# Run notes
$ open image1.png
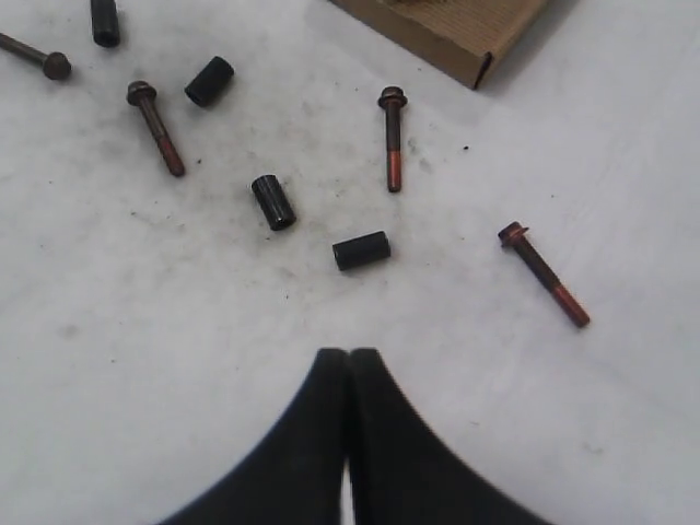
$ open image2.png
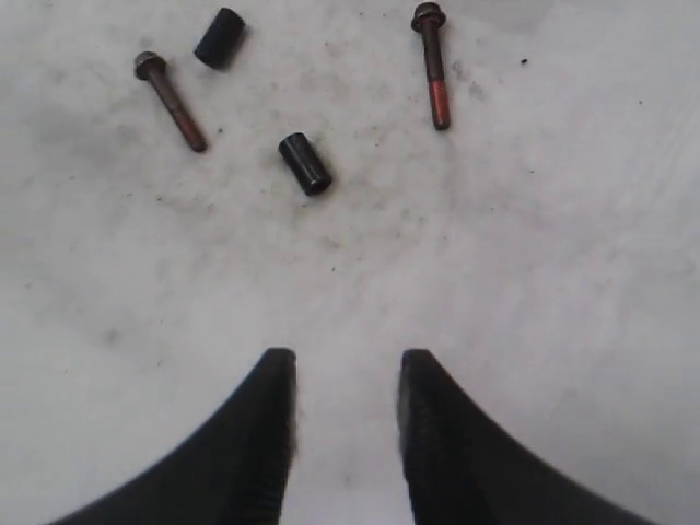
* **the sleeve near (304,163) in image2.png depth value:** 30.2 cm
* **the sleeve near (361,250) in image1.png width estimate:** 1.7 cm
